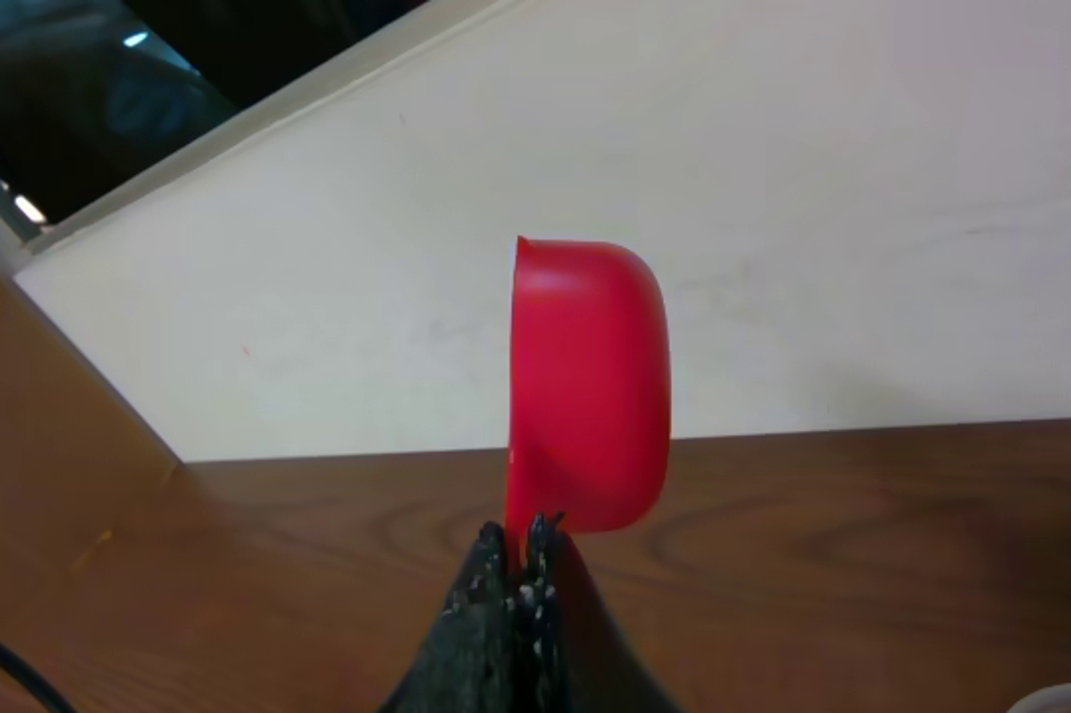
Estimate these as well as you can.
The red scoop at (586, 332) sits 10.1 centimeters from the camera.
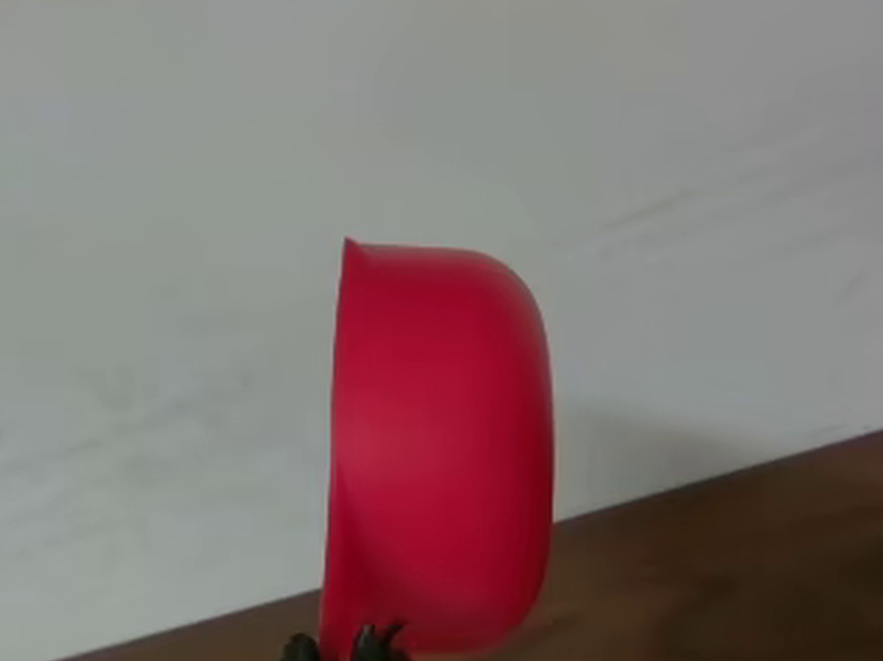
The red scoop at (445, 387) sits 10.0 centimeters from the camera.
